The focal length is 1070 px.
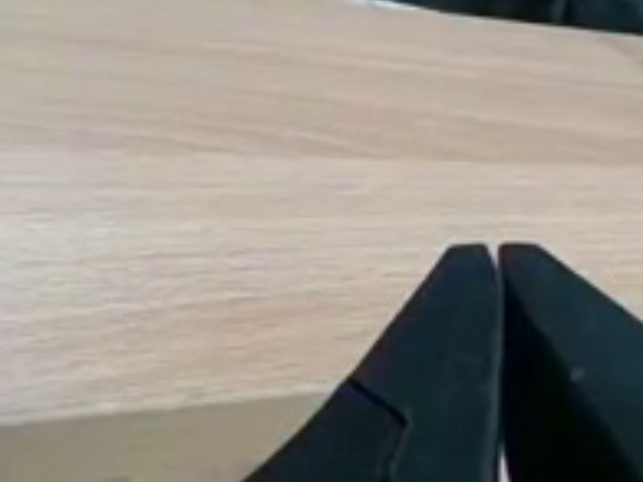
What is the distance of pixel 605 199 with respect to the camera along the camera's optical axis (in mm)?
280

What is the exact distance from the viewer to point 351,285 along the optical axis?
207 mm

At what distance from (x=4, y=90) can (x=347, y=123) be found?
0.089m

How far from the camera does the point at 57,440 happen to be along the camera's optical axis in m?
0.158

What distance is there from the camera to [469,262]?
3.98 inches

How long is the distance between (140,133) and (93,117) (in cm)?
1.1

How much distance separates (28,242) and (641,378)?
14.1 centimetres

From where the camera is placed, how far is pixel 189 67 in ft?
0.955

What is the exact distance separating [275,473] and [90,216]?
0.491ft

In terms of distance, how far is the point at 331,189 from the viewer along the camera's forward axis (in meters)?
0.243

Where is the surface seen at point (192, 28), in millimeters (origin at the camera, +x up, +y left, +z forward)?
(65, 38, 320)

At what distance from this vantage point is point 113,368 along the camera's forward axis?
0.557 feet

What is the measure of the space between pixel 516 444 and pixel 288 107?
20.1 centimetres

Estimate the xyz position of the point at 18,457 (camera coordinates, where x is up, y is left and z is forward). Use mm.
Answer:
(-30, 42, 159)

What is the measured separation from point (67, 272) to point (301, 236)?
0.050 m

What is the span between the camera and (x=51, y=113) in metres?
0.240

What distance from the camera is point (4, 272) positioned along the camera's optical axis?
0.182 meters

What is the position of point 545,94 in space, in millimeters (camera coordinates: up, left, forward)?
(49, -75, 349)
